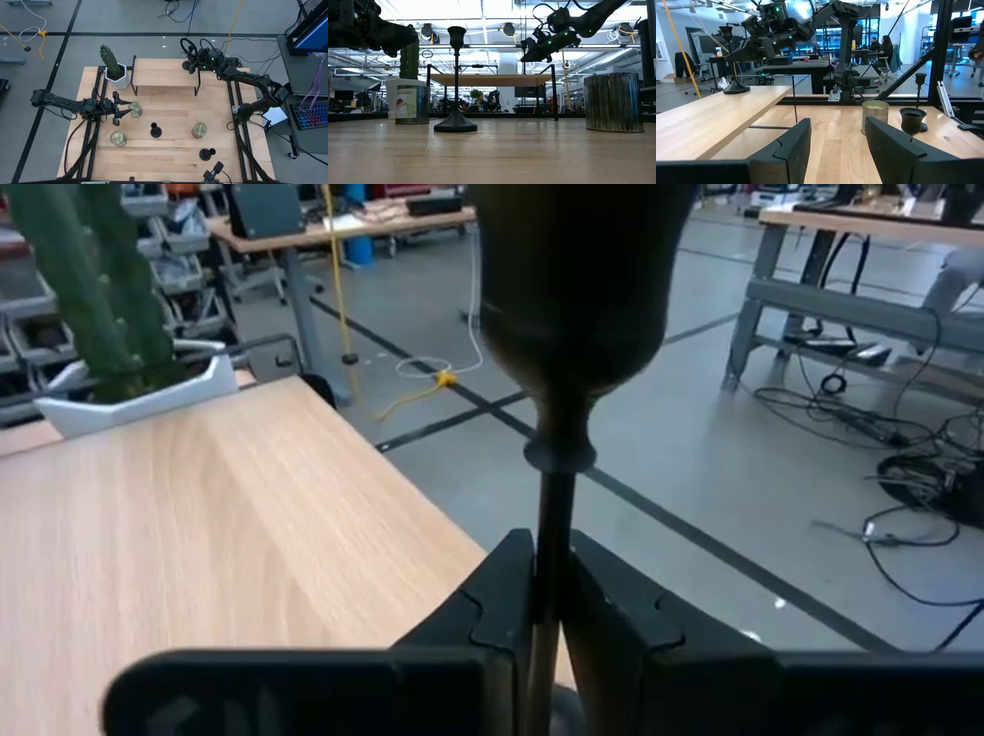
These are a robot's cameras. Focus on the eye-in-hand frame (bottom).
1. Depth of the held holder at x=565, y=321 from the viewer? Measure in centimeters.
7.2
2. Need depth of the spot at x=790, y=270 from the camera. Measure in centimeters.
248.0
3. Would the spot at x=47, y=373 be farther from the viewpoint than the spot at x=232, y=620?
yes
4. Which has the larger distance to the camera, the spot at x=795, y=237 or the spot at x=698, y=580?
spot at x=795, y=237
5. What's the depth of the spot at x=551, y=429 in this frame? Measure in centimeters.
8.3
